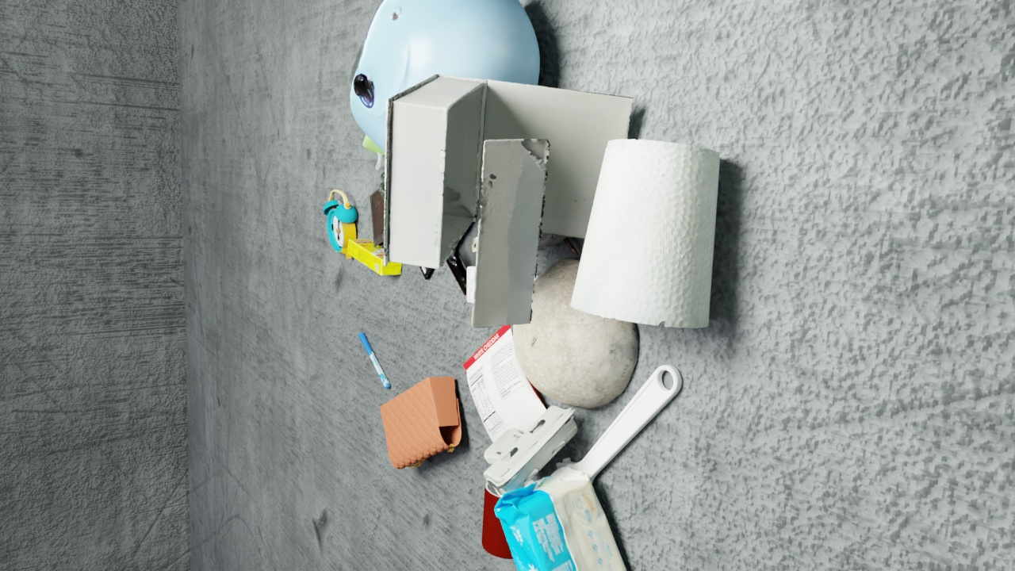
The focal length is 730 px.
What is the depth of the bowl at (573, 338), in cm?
84.4
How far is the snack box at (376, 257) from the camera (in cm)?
129.9
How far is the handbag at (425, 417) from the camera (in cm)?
115.2
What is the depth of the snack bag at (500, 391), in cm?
98.4
